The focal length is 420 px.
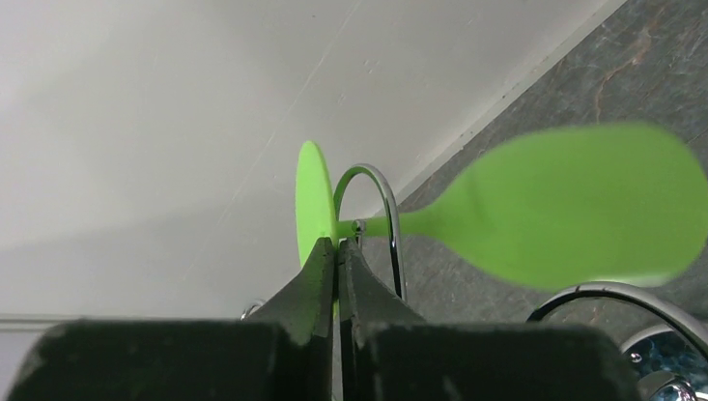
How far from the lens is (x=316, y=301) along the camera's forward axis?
0.089 metres

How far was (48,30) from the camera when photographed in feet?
1.241

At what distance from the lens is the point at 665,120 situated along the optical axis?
1.248ft

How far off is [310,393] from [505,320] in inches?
18.76

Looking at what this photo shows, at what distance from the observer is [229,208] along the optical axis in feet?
2.179

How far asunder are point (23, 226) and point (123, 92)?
13.21 inches

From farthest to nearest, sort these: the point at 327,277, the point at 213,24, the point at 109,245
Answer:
the point at 109,245 → the point at 213,24 → the point at 327,277

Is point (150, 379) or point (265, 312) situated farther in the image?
point (265, 312)

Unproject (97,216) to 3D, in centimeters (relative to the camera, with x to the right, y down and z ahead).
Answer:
(-39.3, 2.5, 62.4)

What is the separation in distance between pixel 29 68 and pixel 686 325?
0.626m

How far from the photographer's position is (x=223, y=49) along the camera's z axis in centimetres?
42.9

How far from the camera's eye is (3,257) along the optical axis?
2.193ft

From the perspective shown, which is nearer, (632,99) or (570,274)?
(570,274)

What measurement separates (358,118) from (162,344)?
1.725 feet

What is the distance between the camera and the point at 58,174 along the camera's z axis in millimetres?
535

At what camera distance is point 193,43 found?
417 millimetres

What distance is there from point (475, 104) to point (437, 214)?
431 mm

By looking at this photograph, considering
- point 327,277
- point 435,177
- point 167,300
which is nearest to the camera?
point 327,277

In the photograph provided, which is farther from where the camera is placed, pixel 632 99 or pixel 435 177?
pixel 435 177

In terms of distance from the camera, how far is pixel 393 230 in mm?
159

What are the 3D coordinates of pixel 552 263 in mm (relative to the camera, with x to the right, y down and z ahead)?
(71, 22, 151)

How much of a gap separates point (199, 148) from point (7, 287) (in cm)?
53.6

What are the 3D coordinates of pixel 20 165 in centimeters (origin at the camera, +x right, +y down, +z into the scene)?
(-42.1, -4.4, 51.0)
